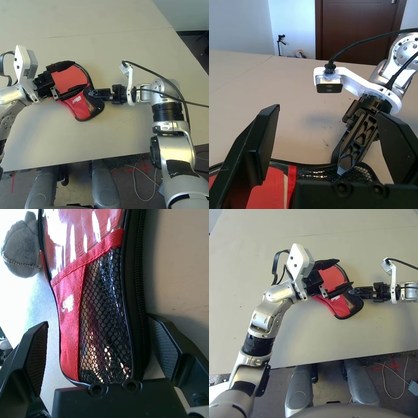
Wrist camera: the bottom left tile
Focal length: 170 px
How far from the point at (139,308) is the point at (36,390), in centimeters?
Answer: That's roughly 8.9 centimeters.
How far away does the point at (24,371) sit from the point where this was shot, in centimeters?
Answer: It's about 8.0 centimeters away.
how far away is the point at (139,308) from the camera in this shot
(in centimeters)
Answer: Roughly 13.3 centimeters from the viewpoint.
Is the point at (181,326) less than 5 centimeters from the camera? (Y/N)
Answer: N
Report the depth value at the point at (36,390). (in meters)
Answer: It's roughly 0.092 meters from the lens.
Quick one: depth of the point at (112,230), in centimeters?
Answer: 13.2 centimeters, roughly.
